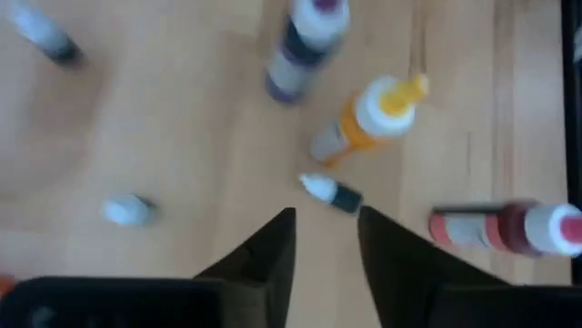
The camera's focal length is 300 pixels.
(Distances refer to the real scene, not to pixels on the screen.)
Question: Please determine how far apart point (62, 149) and point (91, 207) are.
Answer: 4.3 centimeters.

Question: Please determine how far apart point (65, 27) and point (481, 137) are.
Answer: 36.7 centimeters.

Question: Please determine how far apart point (214, 144) and point (487, 84) are.
Answer: 28.5 centimeters.

Question: Point (91, 207) vs point (481, 137): is the first one nearer the camera?
Answer: Yes.

